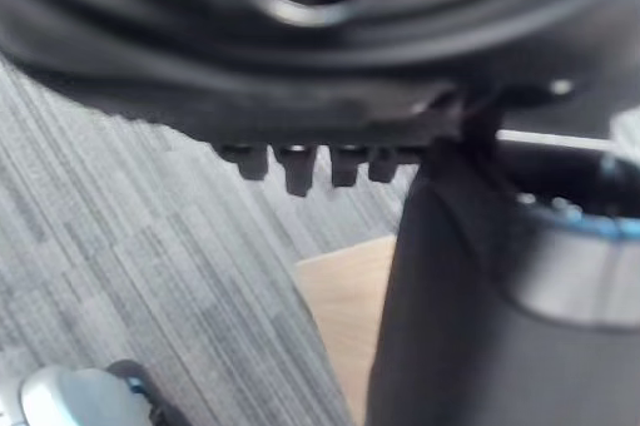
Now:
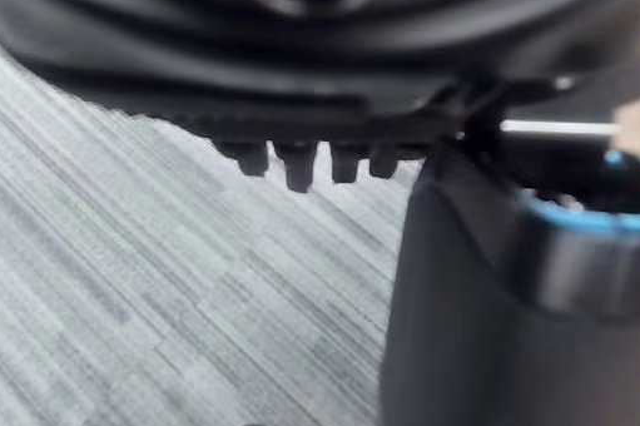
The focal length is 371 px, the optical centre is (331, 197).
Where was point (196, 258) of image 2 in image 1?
[124, 205]
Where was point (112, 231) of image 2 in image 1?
[52, 155]
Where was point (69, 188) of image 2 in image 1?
[21, 101]
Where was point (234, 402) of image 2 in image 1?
[121, 338]
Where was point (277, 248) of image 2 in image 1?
[201, 219]
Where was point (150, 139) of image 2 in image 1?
hidden
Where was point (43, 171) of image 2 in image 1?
out of view
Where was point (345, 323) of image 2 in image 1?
[238, 299]
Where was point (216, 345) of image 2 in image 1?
[119, 285]
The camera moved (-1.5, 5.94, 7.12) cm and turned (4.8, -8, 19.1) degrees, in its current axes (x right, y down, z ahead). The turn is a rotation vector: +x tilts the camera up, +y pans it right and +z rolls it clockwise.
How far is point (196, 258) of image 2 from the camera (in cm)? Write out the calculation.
In image 1: (124, 205)
Lens distortion: small
With the camera's turn undone = (124, 205) rotated by (-4.8, 8, -19.1) degrees = (202, 290)
Shift in y = 290 - 258 = 32 px
Pixels from centre = 290 - 197 = 93 px
Depth = (focal length · move down - pixels from centre · move ahead) / shift = (371 · 5.94 - 93 · 7.12) / 32 = (2203.74 - 662.16) / 32 = 1541.58 / 32 = 48.2 cm
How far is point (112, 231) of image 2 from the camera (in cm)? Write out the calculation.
In image 1: (52, 155)
Lens distortion: small
With the camera's turn undone = (52, 155) rotated by (-4.8, 8, -19.1) degrees = (131, 266)
Shift in y = 266 - 231 = 35 px
Pixels from centre = 266 - 197 = 69 px
Depth = (focal length · move down - pixels from centre · move ahead) / shift = (371 · 5.94 - 69 · 7.12) / 35 = (2203.74 - 491.28) / 35 = 1712.46 / 35 = 48.9 cm
